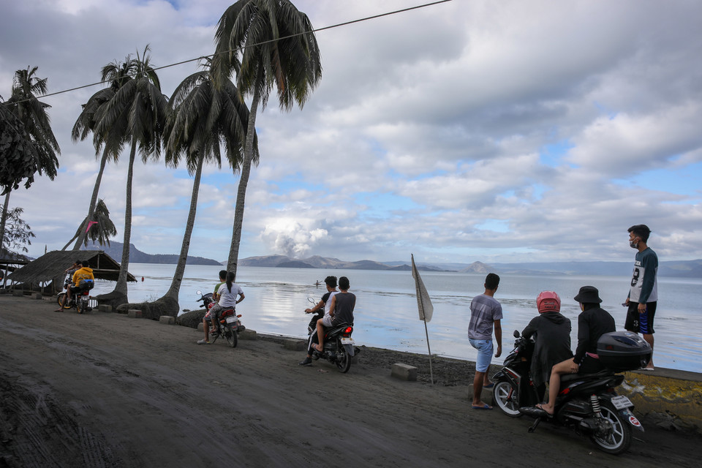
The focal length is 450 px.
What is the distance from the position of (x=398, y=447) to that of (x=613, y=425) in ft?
7.12

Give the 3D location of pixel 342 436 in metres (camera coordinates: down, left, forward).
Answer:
(2.07, 0.09, 4.61)

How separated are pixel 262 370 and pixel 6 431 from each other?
4.03 metres

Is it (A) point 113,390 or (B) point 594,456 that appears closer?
(B) point 594,456

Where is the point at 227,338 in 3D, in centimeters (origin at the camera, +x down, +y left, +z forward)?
(252, 298, 1083)

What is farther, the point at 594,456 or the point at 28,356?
the point at 28,356

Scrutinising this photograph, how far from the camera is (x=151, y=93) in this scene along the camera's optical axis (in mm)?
21344

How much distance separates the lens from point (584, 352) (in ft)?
15.5

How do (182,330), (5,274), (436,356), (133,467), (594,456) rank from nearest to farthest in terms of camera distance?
(133,467), (594,456), (436,356), (182,330), (5,274)

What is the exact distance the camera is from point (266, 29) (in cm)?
1505

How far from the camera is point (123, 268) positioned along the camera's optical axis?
22.2 metres

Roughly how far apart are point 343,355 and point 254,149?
1451 cm

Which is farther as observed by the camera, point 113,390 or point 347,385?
point 347,385

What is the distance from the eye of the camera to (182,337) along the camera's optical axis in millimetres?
11562

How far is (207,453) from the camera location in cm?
396

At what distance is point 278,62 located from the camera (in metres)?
15.2

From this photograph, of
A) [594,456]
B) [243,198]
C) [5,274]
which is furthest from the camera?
[5,274]

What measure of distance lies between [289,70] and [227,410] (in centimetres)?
1319

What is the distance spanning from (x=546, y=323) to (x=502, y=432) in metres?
1.32

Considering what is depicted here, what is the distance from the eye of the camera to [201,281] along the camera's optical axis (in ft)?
238

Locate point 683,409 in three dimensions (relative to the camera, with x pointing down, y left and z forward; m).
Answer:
(2.08, -3.94, 5.34)

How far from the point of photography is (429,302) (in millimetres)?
8070

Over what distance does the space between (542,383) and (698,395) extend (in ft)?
6.06
